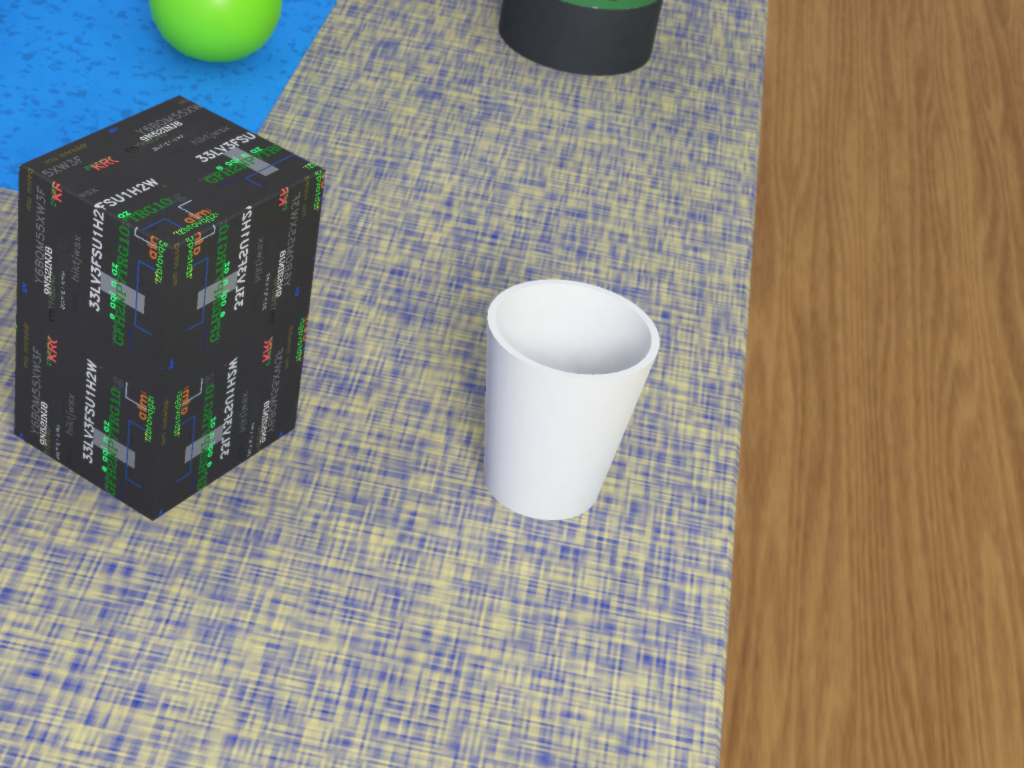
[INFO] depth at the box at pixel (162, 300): 68.5 centimeters.
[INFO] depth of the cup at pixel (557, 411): 73.9 centimeters.
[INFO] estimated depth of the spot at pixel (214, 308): 71.0 centimeters.
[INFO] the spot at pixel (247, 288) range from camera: 72.3 centimeters.
